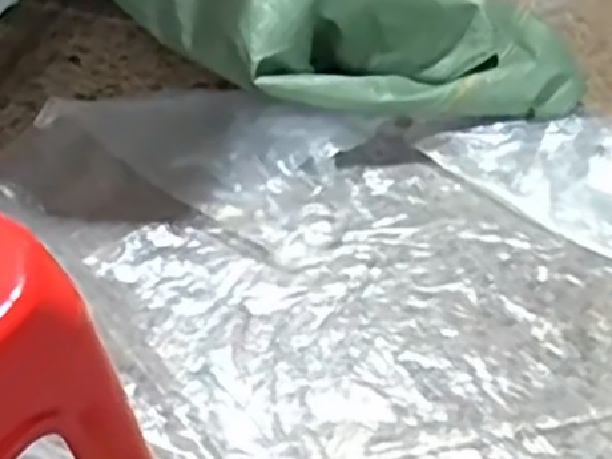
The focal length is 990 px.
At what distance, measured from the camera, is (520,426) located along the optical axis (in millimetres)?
1100

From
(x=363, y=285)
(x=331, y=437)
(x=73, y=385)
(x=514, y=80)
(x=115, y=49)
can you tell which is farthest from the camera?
(x=115, y=49)

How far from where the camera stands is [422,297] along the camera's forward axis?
1.239 metres

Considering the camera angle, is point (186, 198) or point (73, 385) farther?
point (186, 198)

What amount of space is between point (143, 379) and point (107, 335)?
74 millimetres

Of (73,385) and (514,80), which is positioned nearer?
(73,385)

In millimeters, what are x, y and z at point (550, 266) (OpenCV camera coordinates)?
(309, 47, 1287)

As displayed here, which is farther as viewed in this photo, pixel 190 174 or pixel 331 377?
pixel 190 174

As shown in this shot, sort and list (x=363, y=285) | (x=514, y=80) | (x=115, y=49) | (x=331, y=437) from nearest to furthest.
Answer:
1. (x=331, y=437)
2. (x=363, y=285)
3. (x=514, y=80)
4. (x=115, y=49)

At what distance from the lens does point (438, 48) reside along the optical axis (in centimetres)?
148.9

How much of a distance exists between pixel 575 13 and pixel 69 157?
878 mm

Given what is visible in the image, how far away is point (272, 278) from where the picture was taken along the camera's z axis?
1264 mm

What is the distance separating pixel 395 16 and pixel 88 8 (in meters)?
0.585

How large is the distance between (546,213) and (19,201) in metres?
0.712

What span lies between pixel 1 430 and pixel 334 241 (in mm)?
764

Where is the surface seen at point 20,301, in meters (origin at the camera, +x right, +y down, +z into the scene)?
(-0.171, 0.043, 0.584)

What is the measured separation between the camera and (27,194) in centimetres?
135.6

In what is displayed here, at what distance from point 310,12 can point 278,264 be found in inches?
14.26

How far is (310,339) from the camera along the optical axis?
1.183m

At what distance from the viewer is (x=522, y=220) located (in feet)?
4.399

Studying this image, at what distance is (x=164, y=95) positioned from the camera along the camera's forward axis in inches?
58.64

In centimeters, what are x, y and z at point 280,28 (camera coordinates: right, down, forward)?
(-3.6, -27.6, 136.1)

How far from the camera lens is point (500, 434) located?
42.94 inches
